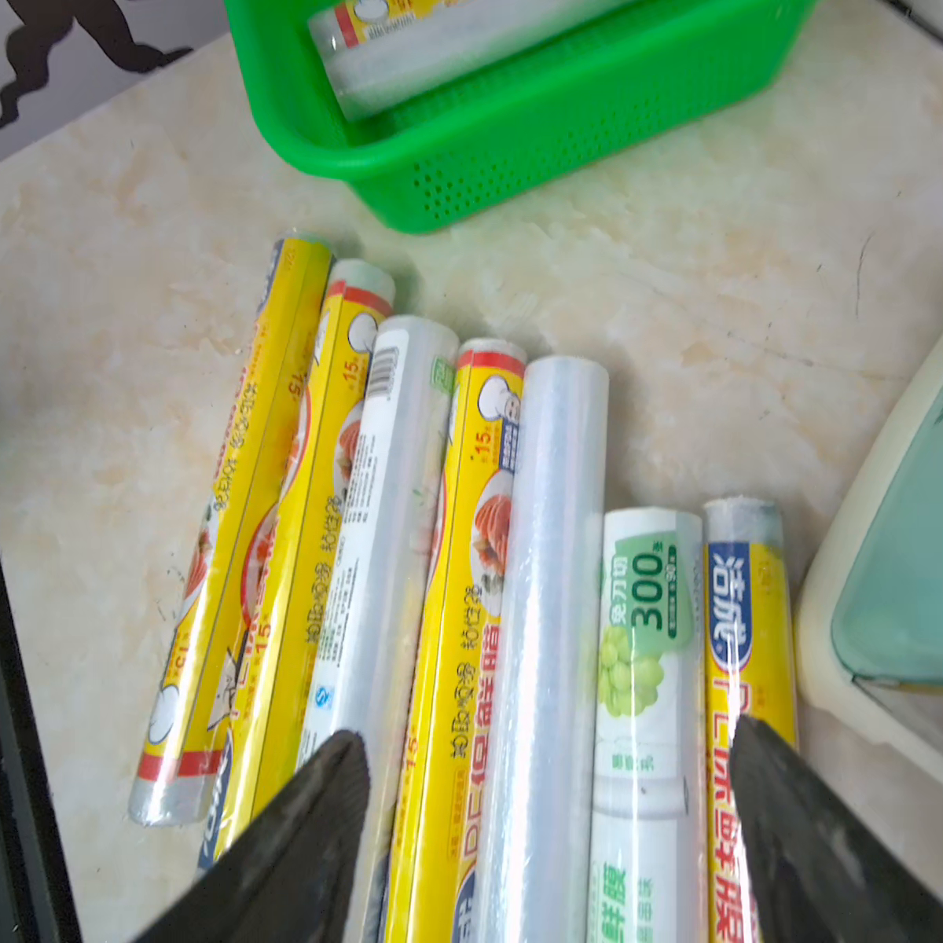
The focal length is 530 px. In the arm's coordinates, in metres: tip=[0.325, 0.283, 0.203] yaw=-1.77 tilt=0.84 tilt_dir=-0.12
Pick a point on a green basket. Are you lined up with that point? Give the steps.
Green basket: at (667, 60)
Spot straight below the gripper: (576, 706)
Error right in the image ≈ 0.057 m
Error up in the image ≈ 0.318 m
Image right, in the arm's axes = (cos(yaw), sin(yaw)) = (cos(-1.77), sin(-1.77)) = (-0.198, -0.980)
Image up, in the arm's axes = (-sin(yaw), cos(yaw)) = (0.980, -0.198)
Move = error right × image right + error up × image up = 0.057 × (-0.198, -0.980) + 0.318 × (0.980, -0.198) = (0.300, -0.119) m
Target = tip + move = (0.325, 0.283) + (0.300, -0.119) = (0.625, 0.164) m
Distance to move = √(0.300² + (-0.119)²) = 0.323 m
Lined up (within 0.02 m)? 0.323 ≥ 0.02, so no
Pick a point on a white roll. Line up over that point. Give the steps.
White roll: at (536, 820)
Spot straight below the gripper: (576, 706)
Error right in the image ≈ -0.016 m
Error up in the image ≈ -0.041 m
Image right, in the arm's axes = (cos(yaw), sin(yaw)) = (cos(-1.77), sin(-1.77)) = (-0.198, -0.980)
Image up, in the arm's axes = (-sin(yaw), cos(yaw)) = (0.980, -0.198)
Move = error right × image right + error up × image up = -0.016 × (-0.198, -0.980) + (-0.041) × (0.980, -0.198) = (-0.037, 0.024) m
Target = tip + move = (0.325, 0.283) + (-0.037, 0.024) = (0.288, 0.307) m
Distance to move = √((-0.037)² + 0.024²) = 0.044 m
Already lined up (within 0.02 m)? 0.044 ≥ 0.02, so no
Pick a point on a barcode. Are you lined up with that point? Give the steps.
Barcode: at (384, 361)
Spot straight below the gripper: (576, 706)
Error right in the image ≈ -0.103 m
Error up in the image ≈ 0.160 m
Image right, in the arm's axes = (cos(yaw), sin(yaw)) = (cos(-1.77), sin(-1.77)) = (-0.198, -0.980)
Image up, in the arm's axes = (-sin(yaw), cos(yaw)) = (0.980, -0.198)
Move = error right × image right + error up × image up = -0.103 × (-0.198, -0.980) + 0.160 × (0.980, -0.198) = (0.177, 0.069) m
Target = tip + move = (0.325, 0.283) + (0.177, 0.069) = (0.502, 0.352) m
Distance to move = √(0.177² + 0.069²) = 0.190 m
Lined up (within 0.02 m)? 0.190 ≥ 0.02, so no
